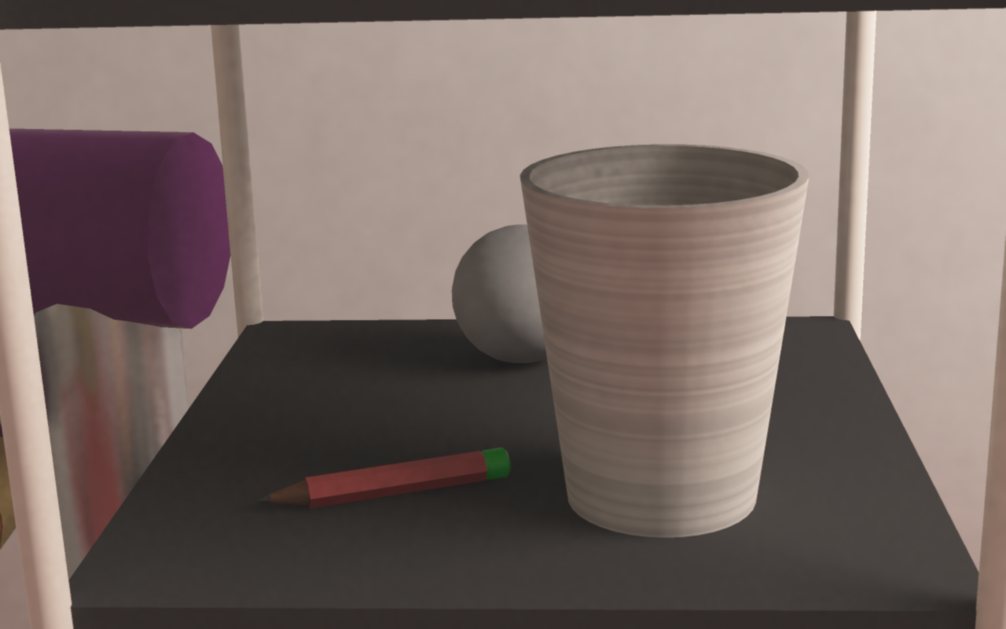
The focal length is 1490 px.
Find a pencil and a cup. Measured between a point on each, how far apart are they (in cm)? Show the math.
Pencil: at (394, 479), depth ≈ 49.2 cm
Cup: at (663, 325), depth ≈ 43.1 cm
Gap in the image plane ≈ 9.7 cm
Depth gap = 49.2 - 43.1 = 6.1 cm
Distance = sqrt(gap in the image plane^2 + depth gap^2) = sqrt(9.7^2 + 6.1^2) = 11.5 cm
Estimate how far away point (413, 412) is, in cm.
56.8
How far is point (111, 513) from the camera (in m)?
0.725
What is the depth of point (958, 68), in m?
1.062
